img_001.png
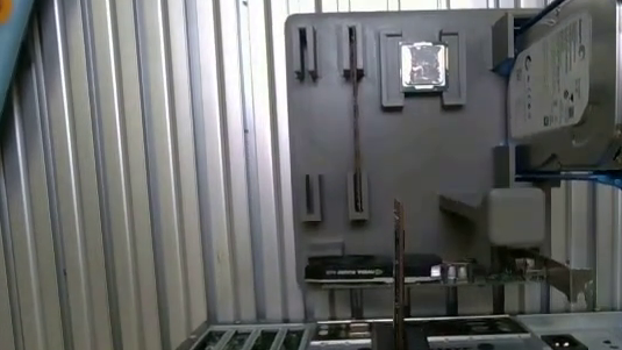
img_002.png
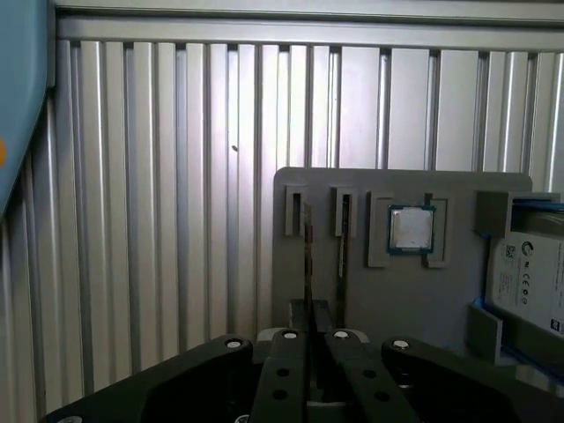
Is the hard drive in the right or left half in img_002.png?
right
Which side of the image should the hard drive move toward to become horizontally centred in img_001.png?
left
